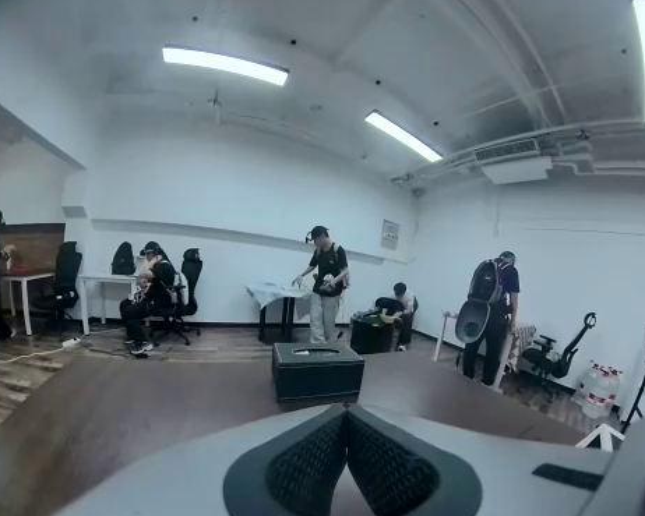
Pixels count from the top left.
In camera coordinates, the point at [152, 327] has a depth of 271.3 centimetres.
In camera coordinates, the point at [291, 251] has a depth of 379.3 centimetres.
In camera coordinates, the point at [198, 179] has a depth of 315.3 centimetres.
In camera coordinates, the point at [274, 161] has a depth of 360.0 centimetres.
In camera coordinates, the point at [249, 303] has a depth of 348.9 centimetres.
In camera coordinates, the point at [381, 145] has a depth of 370.1 centimetres.
